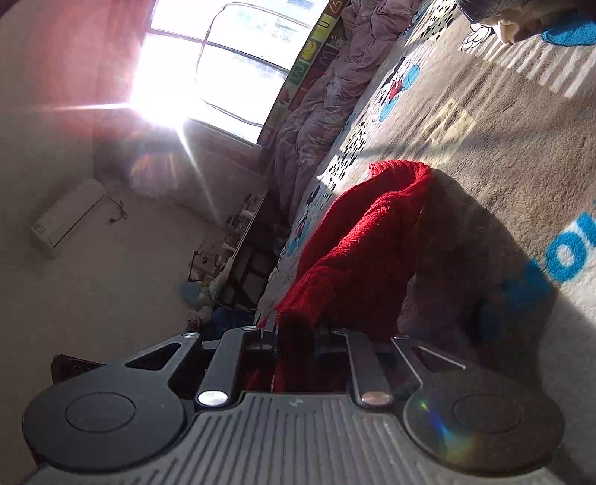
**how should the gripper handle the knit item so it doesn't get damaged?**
Grip a thick fold of it gently and lift slowly so the knit doesn't snag or stretch.

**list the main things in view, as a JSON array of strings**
["red knit garment", "patterned blanket", "pink-purple bedding", "window", "white wall-mounted unit", "gripper"]

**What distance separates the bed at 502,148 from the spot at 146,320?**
200.5 centimeters.

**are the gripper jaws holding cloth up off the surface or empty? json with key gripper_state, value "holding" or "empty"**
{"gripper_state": "holding"}

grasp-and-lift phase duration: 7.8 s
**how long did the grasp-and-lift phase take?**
The grasp-and-lift phase took 7.8 s.

